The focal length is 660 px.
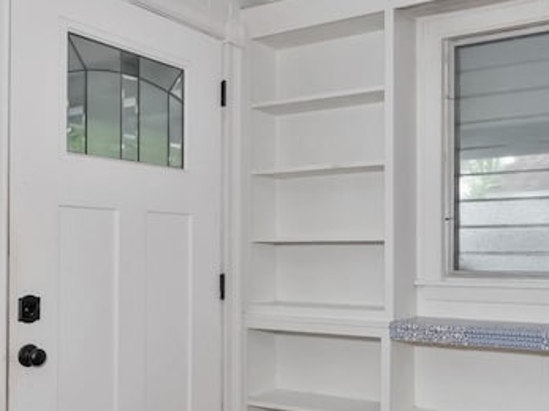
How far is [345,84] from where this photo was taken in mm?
3122

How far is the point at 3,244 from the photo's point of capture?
218 centimetres

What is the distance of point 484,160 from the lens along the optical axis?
274 cm

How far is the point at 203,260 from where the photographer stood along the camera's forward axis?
2.89 metres

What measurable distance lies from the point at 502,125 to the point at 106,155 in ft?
5.21

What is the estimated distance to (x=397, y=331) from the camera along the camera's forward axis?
8.53 ft

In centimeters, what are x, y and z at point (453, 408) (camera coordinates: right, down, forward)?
(77, 87, 273)

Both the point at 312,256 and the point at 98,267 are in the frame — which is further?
the point at 312,256

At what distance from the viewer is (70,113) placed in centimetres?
242

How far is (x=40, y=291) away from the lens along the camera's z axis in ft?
7.48

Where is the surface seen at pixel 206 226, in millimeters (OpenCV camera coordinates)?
(-289, 94, 2905)

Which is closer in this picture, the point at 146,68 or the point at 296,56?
the point at 146,68

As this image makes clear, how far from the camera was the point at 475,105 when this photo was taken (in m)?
2.79

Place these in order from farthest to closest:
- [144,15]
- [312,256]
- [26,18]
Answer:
[312,256], [144,15], [26,18]

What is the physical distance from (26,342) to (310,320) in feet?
3.75

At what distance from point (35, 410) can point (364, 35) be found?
206 cm

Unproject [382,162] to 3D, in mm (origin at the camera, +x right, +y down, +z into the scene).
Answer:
(452, -182, 2734)

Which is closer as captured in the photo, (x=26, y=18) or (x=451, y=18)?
(x=26, y=18)

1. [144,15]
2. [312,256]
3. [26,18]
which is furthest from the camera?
[312,256]

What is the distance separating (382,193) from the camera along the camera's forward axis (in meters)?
2.98

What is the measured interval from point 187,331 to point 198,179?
2.12 ft

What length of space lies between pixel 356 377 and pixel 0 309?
1.58 meters

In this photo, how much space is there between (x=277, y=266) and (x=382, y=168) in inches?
31.5
